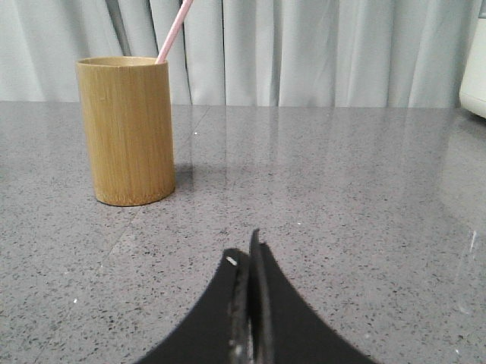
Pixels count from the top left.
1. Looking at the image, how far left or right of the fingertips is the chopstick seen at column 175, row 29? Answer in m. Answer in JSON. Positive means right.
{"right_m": -0.065}
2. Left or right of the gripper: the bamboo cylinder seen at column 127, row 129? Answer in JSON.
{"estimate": "left"}
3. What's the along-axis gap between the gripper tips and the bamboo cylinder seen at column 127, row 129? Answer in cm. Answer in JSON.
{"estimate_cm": 22.6}
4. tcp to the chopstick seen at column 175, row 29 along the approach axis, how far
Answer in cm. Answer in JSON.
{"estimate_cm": 27.5}
